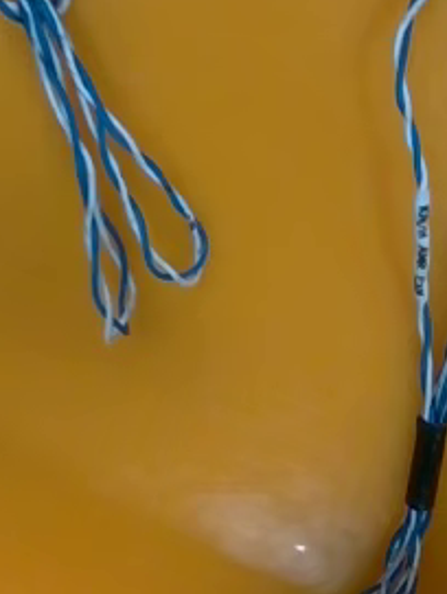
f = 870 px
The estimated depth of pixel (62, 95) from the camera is 0.142 metres.
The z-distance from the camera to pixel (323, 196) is 0.153 metres.
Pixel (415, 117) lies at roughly 0.146 metres from the camera.
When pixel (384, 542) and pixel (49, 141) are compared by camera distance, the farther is pixel (384, 542).
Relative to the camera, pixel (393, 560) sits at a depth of 0.182 metres.
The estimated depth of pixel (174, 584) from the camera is 0.188 metres.
